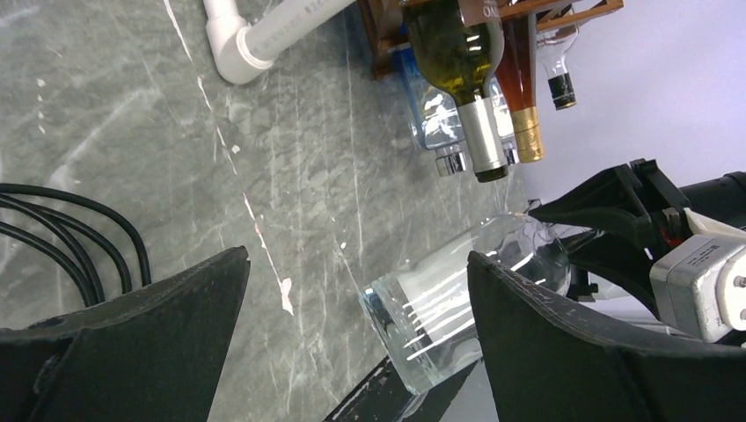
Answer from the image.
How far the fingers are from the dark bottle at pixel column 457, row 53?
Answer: 216 mm
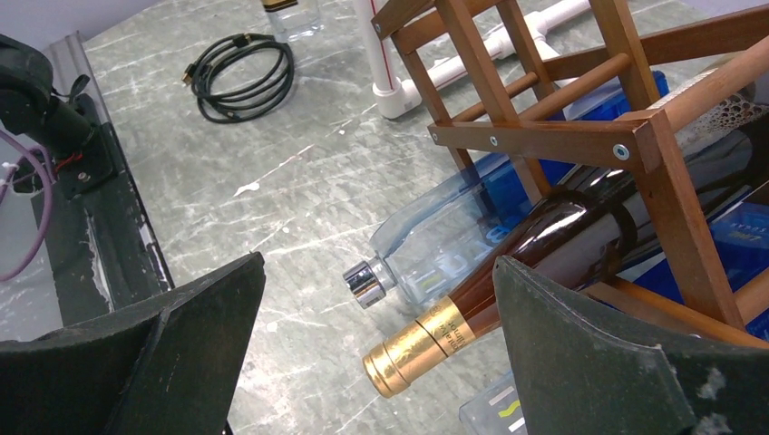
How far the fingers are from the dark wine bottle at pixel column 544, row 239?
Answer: 117 mm
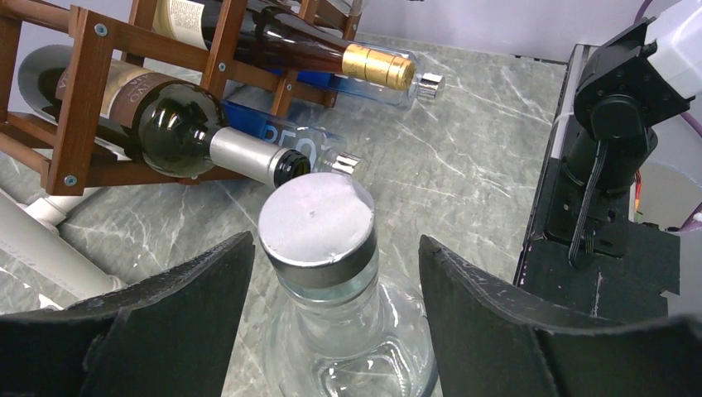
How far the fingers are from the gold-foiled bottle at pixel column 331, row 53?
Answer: 244 mm
